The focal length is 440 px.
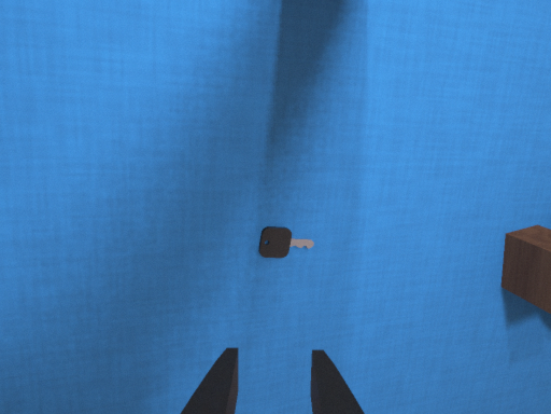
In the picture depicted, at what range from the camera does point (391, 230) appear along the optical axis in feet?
1.30

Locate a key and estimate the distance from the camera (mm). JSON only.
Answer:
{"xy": [280, 242], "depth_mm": 358}

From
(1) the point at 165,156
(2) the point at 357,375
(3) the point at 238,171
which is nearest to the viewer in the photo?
(1) the point at 165,156

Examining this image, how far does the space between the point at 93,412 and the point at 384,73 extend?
1.172 ft

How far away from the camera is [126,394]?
352 mm

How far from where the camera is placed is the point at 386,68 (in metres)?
0.35

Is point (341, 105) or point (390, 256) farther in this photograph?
point (390, 256)

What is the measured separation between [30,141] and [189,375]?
8.69 inches

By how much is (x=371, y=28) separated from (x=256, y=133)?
12.2 cm

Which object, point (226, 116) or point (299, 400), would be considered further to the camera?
point (299, 400)

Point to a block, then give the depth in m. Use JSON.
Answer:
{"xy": [528, 265], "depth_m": 0.429}

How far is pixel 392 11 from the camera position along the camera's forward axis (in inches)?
13.37

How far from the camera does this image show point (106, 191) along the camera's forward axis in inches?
11.95

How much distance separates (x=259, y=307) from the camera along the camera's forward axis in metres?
0.37

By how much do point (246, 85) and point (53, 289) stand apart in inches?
7.91

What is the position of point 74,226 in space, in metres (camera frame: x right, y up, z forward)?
(-0.140, -0.014, 0.303)

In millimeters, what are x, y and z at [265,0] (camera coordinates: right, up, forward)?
(-7, 144, 305)

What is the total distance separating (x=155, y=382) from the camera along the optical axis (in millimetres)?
358

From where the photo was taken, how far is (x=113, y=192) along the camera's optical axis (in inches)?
12.02
